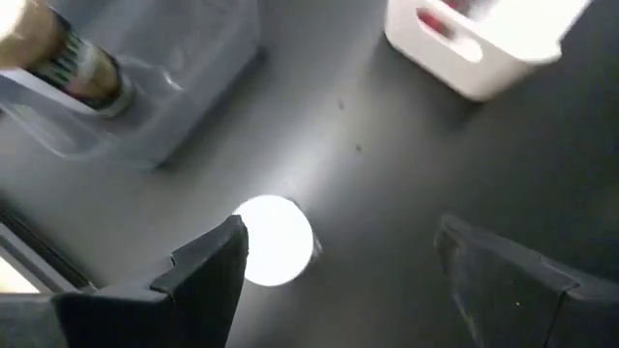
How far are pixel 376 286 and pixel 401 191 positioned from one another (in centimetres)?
8.4

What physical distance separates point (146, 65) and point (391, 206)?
0.882 ft

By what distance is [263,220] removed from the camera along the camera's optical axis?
0.525ft

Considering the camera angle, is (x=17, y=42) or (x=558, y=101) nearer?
(x=17, y=42)

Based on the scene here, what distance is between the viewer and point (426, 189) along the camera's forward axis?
275 millimetres

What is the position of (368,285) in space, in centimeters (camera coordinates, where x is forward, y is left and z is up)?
(26.1, -4.7, -9.1)

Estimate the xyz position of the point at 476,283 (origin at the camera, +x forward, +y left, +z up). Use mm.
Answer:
(82, -43, -28)

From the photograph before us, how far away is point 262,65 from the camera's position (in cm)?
30.2

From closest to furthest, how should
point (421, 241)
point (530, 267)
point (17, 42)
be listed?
point (530, 267), point (17, 42), point (421, 241)

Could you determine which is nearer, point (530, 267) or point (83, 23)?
point (530, 267)

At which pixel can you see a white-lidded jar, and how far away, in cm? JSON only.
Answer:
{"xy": [274, 240], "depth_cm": 15.7}

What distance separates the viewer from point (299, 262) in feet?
0.506

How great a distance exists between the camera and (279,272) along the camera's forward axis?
15.3 cm

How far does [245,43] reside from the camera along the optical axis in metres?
0.272

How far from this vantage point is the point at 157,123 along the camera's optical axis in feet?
0.769

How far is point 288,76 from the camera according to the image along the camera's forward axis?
0.983 feet

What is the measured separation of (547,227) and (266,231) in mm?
250

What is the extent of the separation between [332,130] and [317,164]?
0.034 m
